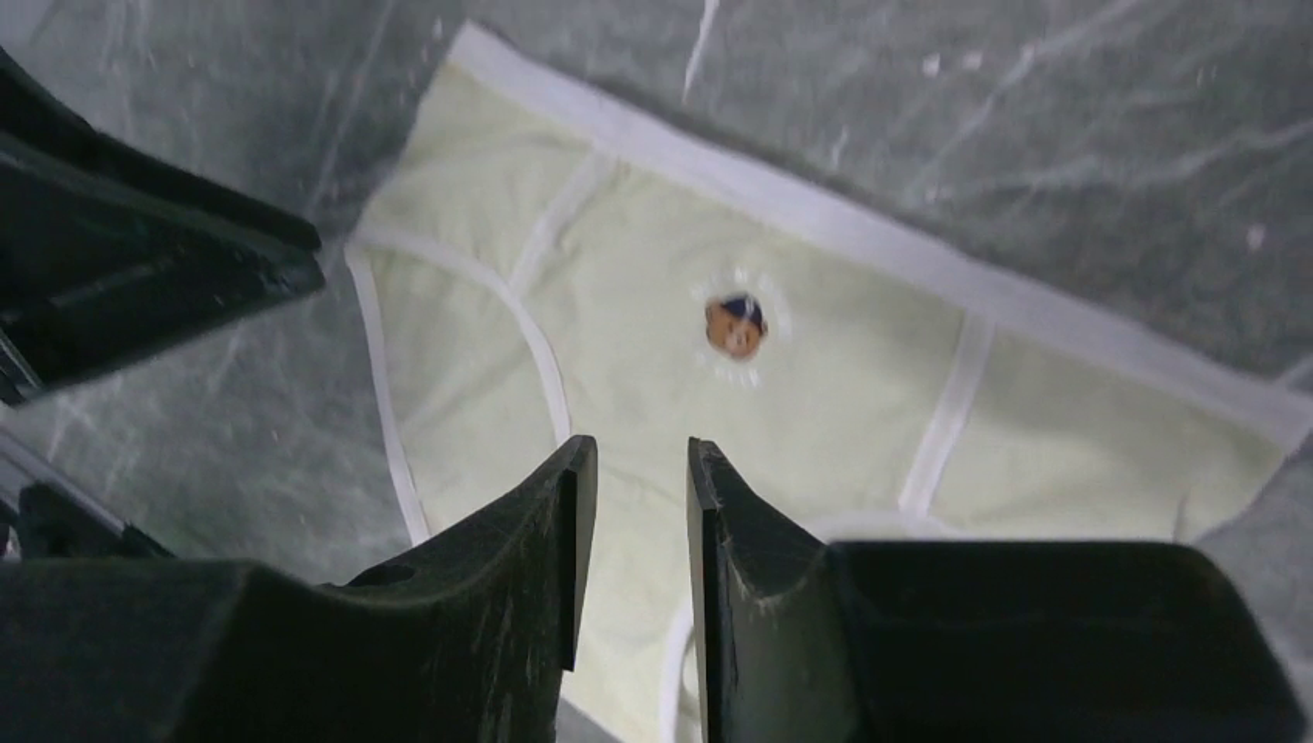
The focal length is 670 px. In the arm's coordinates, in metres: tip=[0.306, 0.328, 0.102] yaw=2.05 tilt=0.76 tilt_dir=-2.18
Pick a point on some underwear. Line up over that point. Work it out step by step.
Underwear: pixel (626, 293)
Going straight down, the gripper lands at: (760, 373)
Error right in the image ≈ -0.050 m
Error up in the image ≈ 0.026 m
Image right, in the arm's axes = (cos(yaw), sin(yaw)) = (cos(2.05), sin(2.05)) = (-0.461, 0.887)
Image up, in the arm's axes = (-sin(yaw), cos(yaw)) = (-0.887, -0.461)
Move = error right × image right + error up × image up = -0.050 × (-0.461, 0.887) + 0.026 × (-0.887, -0.461) = (0.000, -0.056) m
Goal = tip + move = (0.306, 0.328) + (0.000, -0.056) = (0.306, 0.272) m
Length of the move = √(0.000² + (-0.056)²) = 0.056 m
Already lined up (within 0.02 m)? 0.056 ≥ 0.02, so no
